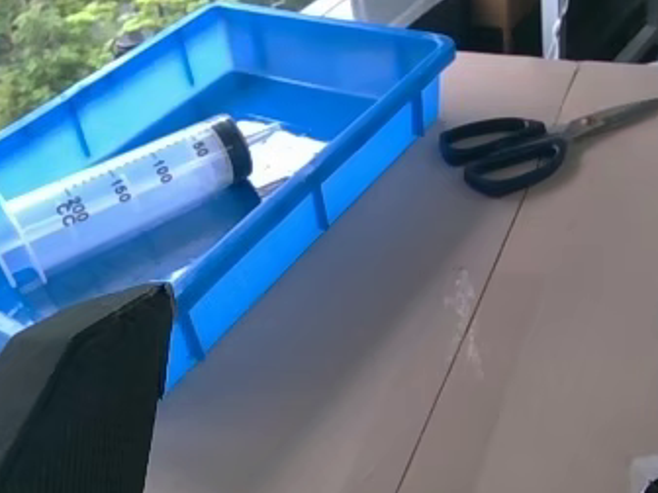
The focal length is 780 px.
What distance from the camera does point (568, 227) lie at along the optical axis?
0.450m

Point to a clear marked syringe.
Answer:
[132, 188]

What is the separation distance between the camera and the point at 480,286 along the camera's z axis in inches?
16.61

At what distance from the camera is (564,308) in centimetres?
39.9

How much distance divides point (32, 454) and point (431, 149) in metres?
0.487

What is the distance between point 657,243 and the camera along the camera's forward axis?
426 mm

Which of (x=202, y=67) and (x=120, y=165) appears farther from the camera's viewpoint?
(x=202, y=67)

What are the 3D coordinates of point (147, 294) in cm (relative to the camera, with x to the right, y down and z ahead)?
(-2.1, 0.6, 9.3)

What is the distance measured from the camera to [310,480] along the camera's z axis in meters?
0.340

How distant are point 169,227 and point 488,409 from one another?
0.234 m

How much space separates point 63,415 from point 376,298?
14.15 inches

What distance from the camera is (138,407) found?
0.086m

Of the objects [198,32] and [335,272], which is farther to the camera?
[198,32]

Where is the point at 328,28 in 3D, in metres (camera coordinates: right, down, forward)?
(0.000, -0.158, 0.582)

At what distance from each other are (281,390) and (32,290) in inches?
7.07

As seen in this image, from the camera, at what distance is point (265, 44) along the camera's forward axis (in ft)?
2.050

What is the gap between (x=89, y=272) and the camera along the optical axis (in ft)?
1.549
